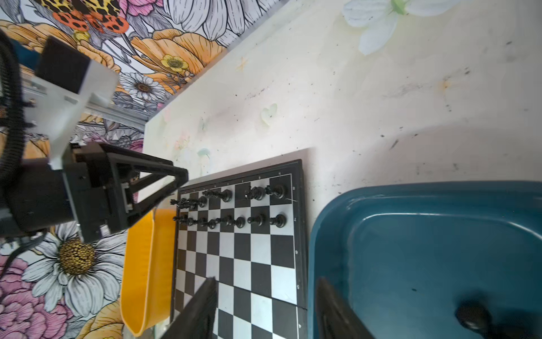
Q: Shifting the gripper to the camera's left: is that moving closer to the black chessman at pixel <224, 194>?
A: yes
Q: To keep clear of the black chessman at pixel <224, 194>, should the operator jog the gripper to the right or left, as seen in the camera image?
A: right
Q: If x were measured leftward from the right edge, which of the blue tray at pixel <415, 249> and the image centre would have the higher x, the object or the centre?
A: the centre
